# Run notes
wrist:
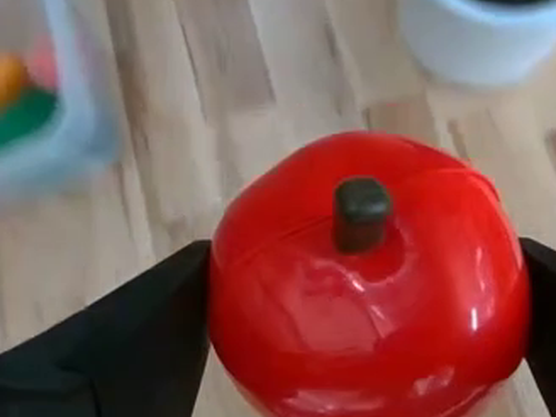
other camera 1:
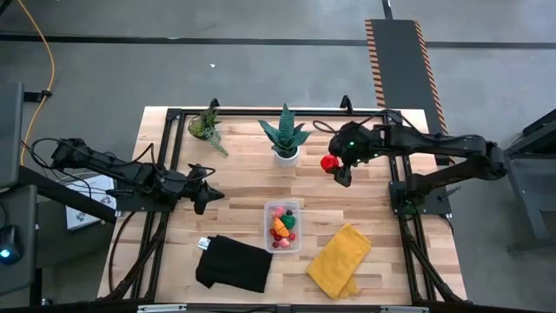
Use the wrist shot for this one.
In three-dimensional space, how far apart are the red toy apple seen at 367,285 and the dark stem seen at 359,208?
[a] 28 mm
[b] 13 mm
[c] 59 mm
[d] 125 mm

[b]

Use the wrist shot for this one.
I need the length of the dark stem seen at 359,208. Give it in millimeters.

11 mm.

